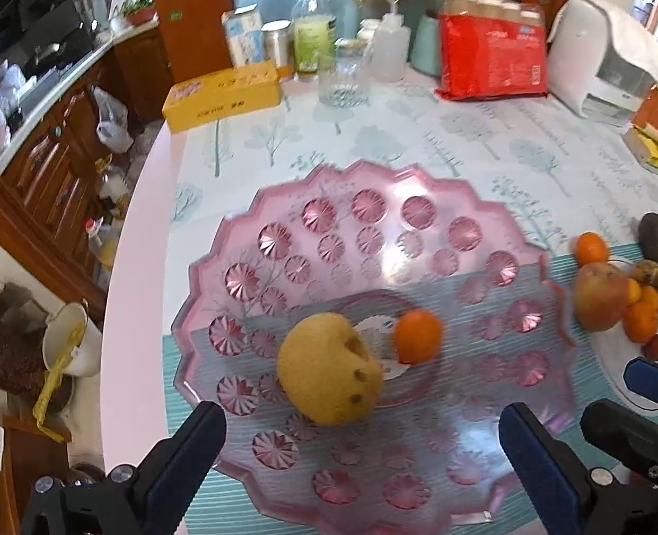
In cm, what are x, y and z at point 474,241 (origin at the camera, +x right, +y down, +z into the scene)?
(12.0, -2.4, 25.1)

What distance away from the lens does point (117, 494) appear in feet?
0.170

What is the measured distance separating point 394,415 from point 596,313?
208mm

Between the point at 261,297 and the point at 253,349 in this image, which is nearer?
the point at 253,349

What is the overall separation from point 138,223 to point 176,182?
0.234ft

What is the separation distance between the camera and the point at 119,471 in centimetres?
6.1

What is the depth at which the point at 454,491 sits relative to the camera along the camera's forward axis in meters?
0.142

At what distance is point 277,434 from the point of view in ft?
0.599

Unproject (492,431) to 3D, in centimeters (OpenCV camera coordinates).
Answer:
(10.6, 10.4, 17.3)

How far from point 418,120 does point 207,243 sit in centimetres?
33.4

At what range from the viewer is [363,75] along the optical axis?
42.3 cm

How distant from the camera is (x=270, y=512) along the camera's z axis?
0.423ft

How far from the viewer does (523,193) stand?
34.7cm

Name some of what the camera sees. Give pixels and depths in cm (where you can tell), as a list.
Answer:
- yellow box [223,94]: 42.5 cm
- red package [493,57]: 41.2 cm
- pink scalloped glass plate [414,250]
- small orange [418,336]: 21.2 cm
- yellow pear [329,370]: 17.5 cm
- white appliance [605,59]

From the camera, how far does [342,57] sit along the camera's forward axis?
0.481 metres

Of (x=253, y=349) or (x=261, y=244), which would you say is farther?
(x=261, y=244)

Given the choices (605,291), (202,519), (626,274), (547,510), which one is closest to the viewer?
(547,510)

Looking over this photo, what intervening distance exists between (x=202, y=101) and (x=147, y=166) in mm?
125
